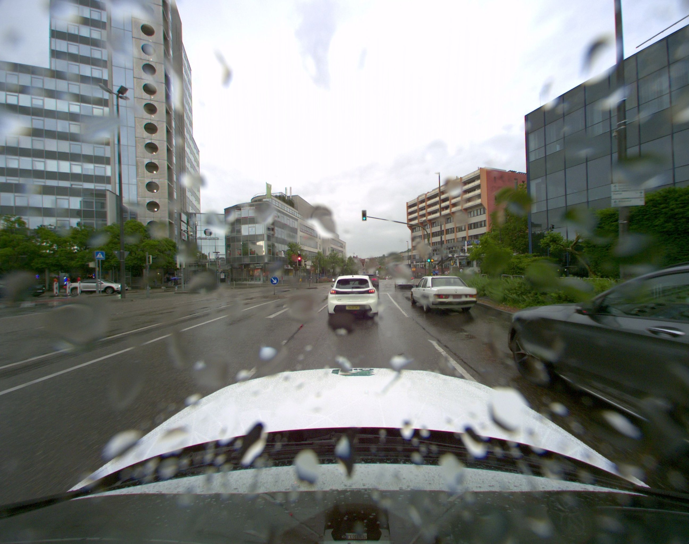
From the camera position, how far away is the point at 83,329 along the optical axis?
7235 millimetres

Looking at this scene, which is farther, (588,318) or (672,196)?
(672,196)

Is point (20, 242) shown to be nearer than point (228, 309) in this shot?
No

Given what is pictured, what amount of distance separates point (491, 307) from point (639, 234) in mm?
5811

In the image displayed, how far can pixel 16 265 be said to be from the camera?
36.4 metres

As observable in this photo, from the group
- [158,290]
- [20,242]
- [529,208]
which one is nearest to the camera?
[529,208]

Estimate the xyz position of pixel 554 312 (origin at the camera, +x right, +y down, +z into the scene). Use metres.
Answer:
(2.54, 0.51, 3.19)

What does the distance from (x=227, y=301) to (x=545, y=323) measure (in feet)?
47.2

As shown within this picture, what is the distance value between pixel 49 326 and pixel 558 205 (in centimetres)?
1591

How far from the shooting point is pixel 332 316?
8211 mm

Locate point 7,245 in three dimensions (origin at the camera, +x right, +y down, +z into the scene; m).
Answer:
(-46.83, -3.39, 35.36)

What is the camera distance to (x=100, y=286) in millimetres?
19900

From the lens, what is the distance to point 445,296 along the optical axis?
8.55 meters

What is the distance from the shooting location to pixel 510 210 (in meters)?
42.5

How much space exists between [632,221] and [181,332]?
15435mm

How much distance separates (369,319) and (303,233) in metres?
67.7

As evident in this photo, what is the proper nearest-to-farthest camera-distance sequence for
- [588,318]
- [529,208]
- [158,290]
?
1. [588,318]
2. [529,208]
3. [158,290]

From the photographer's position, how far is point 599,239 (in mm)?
10881

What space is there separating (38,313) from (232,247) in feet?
182

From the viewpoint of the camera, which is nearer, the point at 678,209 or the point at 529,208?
the point at 678,209

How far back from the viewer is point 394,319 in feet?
26.8

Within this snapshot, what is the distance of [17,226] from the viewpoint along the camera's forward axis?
35.9 metres

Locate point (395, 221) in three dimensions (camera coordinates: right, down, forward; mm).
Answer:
(4239, -4425, 23670)
